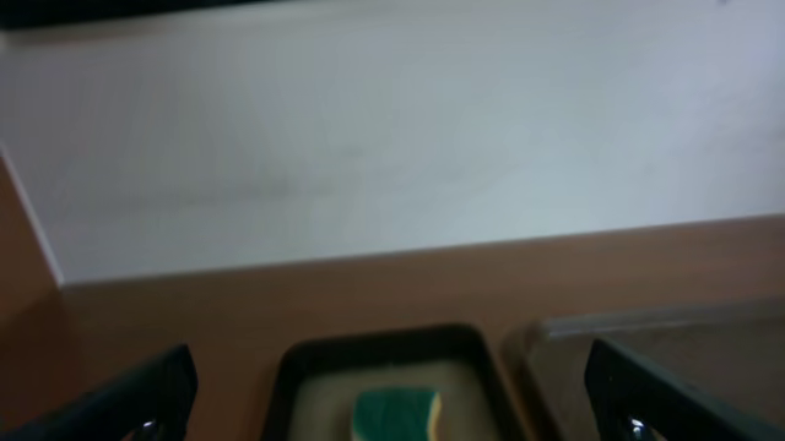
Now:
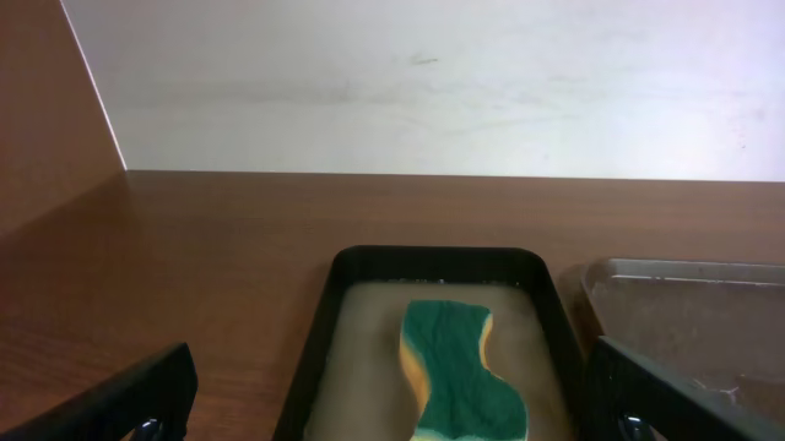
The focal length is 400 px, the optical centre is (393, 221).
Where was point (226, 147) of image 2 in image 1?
[169, 250]
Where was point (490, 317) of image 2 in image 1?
[437, 397]
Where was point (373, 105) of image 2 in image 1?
[312, 196]
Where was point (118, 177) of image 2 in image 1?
[53, 294]
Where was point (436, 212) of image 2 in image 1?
[382, 292]
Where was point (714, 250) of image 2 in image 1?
[633, 295]
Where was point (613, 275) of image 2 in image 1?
[549, 333]
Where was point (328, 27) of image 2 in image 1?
[261, 130]
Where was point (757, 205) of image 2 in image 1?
[663, 246]
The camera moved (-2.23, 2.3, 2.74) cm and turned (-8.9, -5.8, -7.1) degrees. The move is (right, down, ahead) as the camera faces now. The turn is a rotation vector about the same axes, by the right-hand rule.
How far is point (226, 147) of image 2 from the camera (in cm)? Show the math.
Match in image 1: (169, 250)
Lens distortion: small
With the camera's turn undone = (169, 250) rotated by (8.9, 5.8, 7.1) degrees = (220, 164)
Disparity in y = 164 − 147 = 17 px
Pixels from centre = 164 − 221 = -57 px
Depth = (focal length × move down − pixels from centre × move ahead) / disparity = (400 × 2.3 − (-57) × 2.74) / 17 = (920 − (-156.18)) / 17 = 1076.18 / 17 = 63.3 cm
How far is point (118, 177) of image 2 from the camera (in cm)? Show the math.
Match in image 1: (53, 294)
Lens distortion: small
With the camera's turn undone = (53, 294) rotated by (8.9, 5.8, 7.1) degrees = (118, 192)
Disparity in y = 192 − 177 = 15 px
Pixels from centre = 192 − 221 = -29 px
Depth = (focal length × move down − pixels from centre × move ahead) / disparity = (400 × 2.3 − (-29) × 2.74) / 15 = (920 − (-79.46)) / 15 = 999.46 / 15 = 66.6 cm
